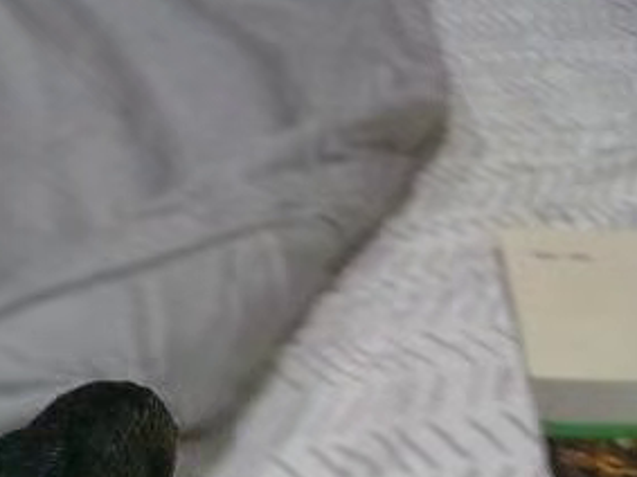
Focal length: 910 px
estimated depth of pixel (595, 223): 0.622 metres
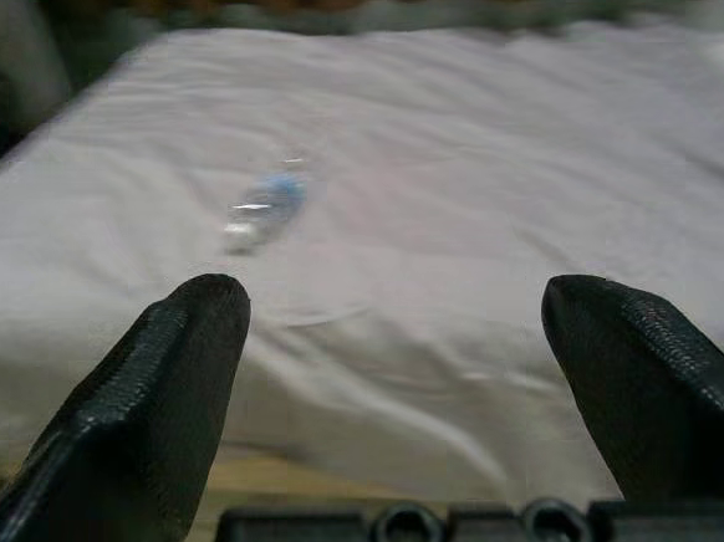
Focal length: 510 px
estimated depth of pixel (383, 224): 0.622 metres
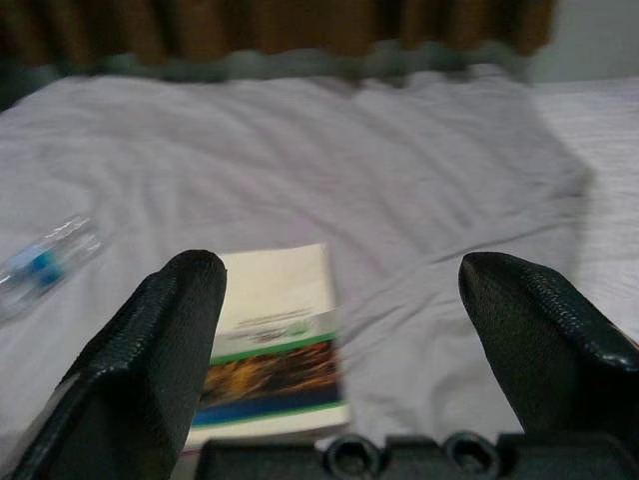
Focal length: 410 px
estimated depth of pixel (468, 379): 0.347 metres
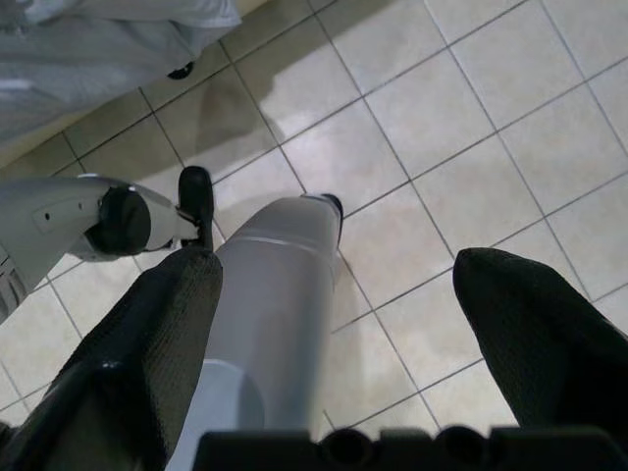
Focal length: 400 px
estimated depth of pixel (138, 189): 0.449 metres
